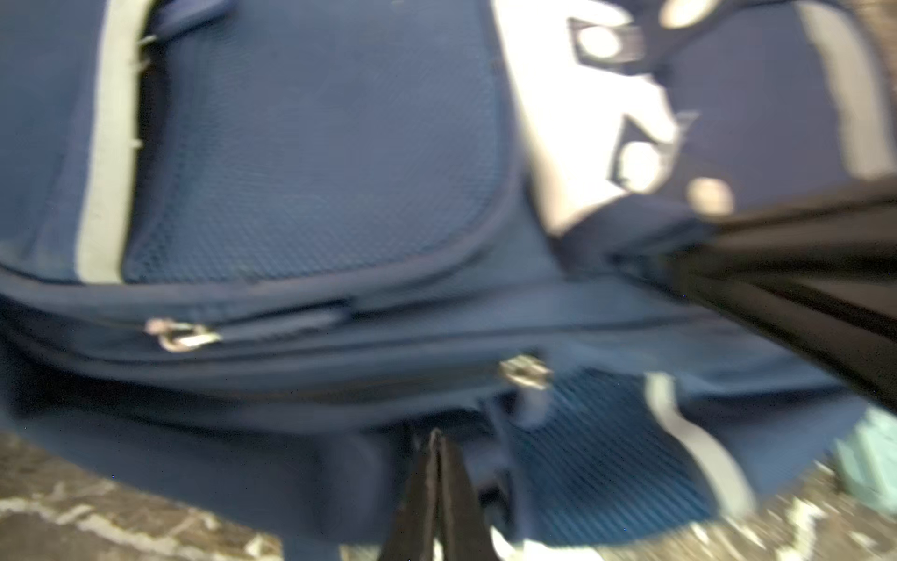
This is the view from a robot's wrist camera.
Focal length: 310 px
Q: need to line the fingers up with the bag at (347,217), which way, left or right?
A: left
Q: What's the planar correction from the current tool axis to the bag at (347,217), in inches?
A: left by 0.8 in, then up by 2.6 in
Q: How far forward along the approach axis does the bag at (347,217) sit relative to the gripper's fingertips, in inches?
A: 0.6 in
